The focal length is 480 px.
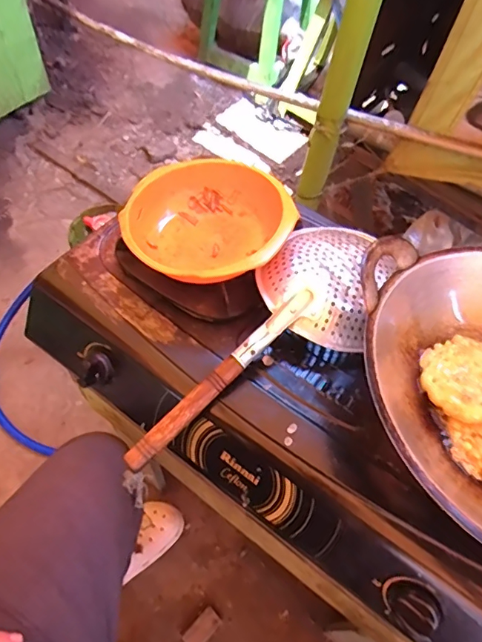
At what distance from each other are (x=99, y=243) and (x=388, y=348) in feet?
1.307

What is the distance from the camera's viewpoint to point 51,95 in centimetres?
152.5

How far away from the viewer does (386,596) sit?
47.3cm

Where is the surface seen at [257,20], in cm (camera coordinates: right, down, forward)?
(5.0, -90.9, 142.9)

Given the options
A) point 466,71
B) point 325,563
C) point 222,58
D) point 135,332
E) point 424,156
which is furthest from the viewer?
point 222,58

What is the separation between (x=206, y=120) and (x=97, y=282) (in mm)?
1152

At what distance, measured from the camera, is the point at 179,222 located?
0.630 m

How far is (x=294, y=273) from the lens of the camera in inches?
21.71

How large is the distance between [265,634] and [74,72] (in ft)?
5.703

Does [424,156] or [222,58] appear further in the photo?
[222,58]

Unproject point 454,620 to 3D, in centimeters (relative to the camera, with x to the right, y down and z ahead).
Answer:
(19.6, 27.5, 44.3)

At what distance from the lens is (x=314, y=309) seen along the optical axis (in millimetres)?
533

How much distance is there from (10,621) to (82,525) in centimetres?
10.7

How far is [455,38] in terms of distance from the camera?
73.2cm

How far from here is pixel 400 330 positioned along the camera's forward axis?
50.0 centimetres

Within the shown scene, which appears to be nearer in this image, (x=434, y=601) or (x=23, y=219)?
(x=434, y=601)

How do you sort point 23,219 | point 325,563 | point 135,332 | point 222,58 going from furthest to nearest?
point 222,58, point 23,219, point 135,332, point 325,563

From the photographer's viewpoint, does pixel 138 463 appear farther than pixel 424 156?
No

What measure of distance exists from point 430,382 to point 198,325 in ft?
0.880

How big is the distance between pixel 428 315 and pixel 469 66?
48.3 centimetres

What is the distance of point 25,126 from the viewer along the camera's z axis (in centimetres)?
156.0

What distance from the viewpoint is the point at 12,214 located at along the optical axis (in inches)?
56.66

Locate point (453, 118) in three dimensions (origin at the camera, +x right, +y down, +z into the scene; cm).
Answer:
(36.9, -35.2, 82.2)
